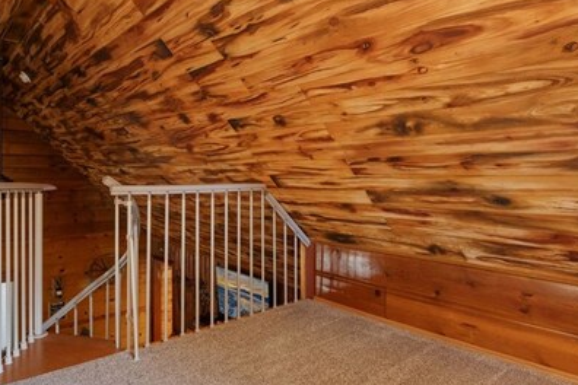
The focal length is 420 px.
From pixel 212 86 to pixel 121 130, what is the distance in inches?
63.4

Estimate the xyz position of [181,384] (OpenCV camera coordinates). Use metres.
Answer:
(-0.50, 0.90, 2.00)

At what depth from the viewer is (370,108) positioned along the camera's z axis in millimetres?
1828

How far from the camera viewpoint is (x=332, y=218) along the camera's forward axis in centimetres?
293

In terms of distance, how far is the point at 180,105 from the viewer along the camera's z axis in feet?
8.79

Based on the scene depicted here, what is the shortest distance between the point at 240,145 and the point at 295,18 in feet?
3.97

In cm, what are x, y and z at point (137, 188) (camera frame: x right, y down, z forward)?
(-80, -2, 222)

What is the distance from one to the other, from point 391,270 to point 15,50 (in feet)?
11.1

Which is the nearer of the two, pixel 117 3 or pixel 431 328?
pixel 117 3

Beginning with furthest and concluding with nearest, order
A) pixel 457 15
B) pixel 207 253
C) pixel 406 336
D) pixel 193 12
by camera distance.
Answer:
pixel 207 253
pixel 406 336
pixel 193 12
pixel 457 15

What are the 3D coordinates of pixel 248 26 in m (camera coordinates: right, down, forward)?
(-0.17, -0.71, 1.78)

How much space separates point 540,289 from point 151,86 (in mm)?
2544

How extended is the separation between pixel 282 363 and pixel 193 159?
1763 mm

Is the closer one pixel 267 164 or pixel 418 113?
pixel 418 113

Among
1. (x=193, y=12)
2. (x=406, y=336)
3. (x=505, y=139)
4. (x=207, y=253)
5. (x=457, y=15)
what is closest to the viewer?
(x=457, y=15)

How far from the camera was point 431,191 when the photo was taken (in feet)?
6.84

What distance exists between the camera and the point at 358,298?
9.97ft

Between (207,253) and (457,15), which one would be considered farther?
(207,253)

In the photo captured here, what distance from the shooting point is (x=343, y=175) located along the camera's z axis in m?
2.38

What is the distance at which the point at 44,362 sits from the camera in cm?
233

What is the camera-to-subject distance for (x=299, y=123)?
2.18 m

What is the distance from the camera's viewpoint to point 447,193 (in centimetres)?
203

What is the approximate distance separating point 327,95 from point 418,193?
710 mm
